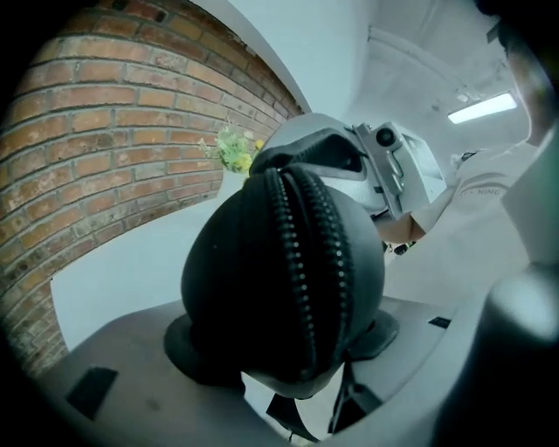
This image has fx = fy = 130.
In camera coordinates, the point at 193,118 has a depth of 34.0 cm.
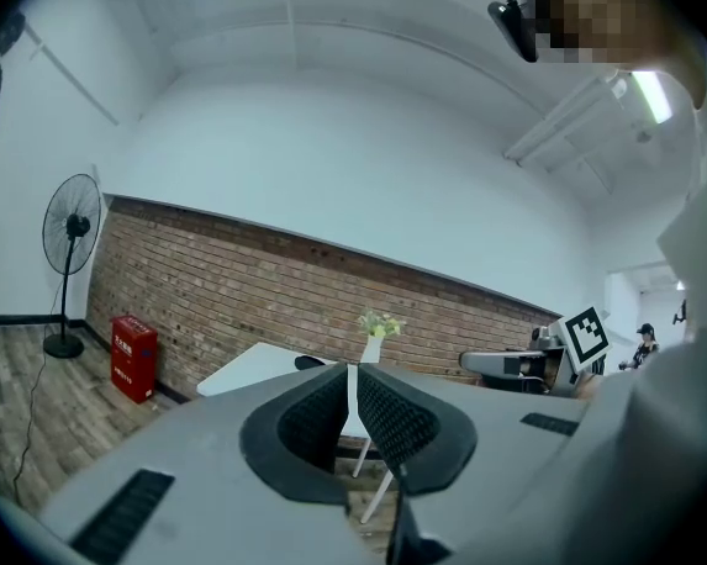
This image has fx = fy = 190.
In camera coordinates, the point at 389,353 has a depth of 117.0 cm.
